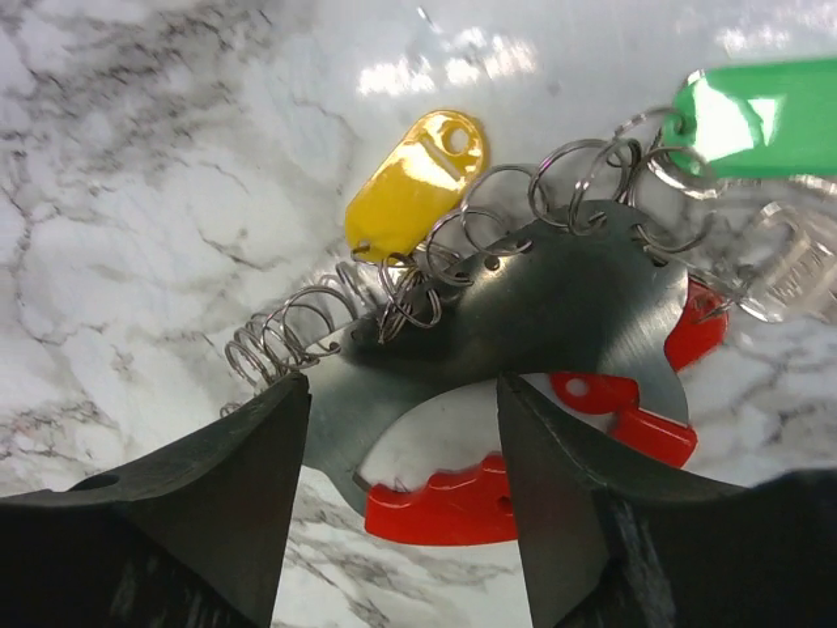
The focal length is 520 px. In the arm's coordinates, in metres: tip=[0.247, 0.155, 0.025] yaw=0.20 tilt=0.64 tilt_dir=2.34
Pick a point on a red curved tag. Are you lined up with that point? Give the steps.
Red curved tag: pixel (458, 504)
Going straight down, the gripper lands at: (413, 371)
Error right in the image ≈ 0.014 m
Error up in the image ≈ -0.046 m
Image right, in the arm's axes = (cos(yaw), sin(yaw)) = (cos(0.20), sin(0.20)) = (0.980, 0.199)
Image up, in the arm's axes = (-sin(yaw), cos(yaw)) = (-0.199, 0.980)
Move = error right × image right + error up × image up = 0.014 × (0.980, 0.199) + (-0.046) × (-0.199, 0.980) = (0.023, -0.042) m
Target = tip + move = (0.247, 0.155) + (0.023, -0.042) = (0.270, 0.113) m
Distance to move = √(0.023² + (-0.042)²) = 0.048 m
Lined up (within 0.02 m)? 0.048 ≥ 0.02, so no
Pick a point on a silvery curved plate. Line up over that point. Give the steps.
Silvery curved plate: pixel (563, 308)
Going straight down, the gripper lands at: (413, 371)
Error right in the image ≈ 0.043 m
Error up in the image ≈ 0.026 m
Image right, in the arm's axes = (cos(yaw), sin(yaw)) = (cos(0.20), sin(0.20)) = (0.980, 0.199)
Image up, in the arm's axes = (-sin(yaw), cos(yaw)) = (-0.199, 0.980)
Move = error right × image right + error up × image up = 0.043 × (0.980, 0.199) + 0.026 × (-0.199, 0.980) = (0.037, 0.034) m
Target = tip + move = (0.247, 0.155) + (0.037, 0.034) = (0.284, 0.189) m
Distance to move = √(0.037² + 0.034²) = 0.050 m
Lined up before the move (within 0.02 m)? 0.050 ≥ 0.02, so no
